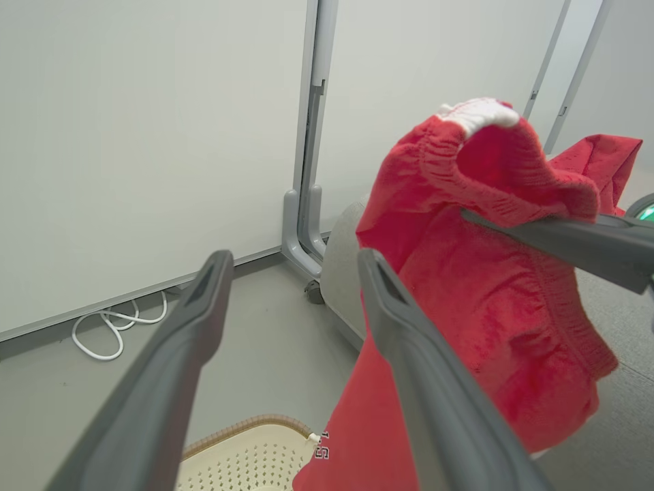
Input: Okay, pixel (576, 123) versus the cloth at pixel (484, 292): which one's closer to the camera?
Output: the cloth at pixel (484, 292)
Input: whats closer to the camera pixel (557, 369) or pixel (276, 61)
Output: pixel (557, 369)
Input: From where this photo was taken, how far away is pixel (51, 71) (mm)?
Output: 440 millimeters
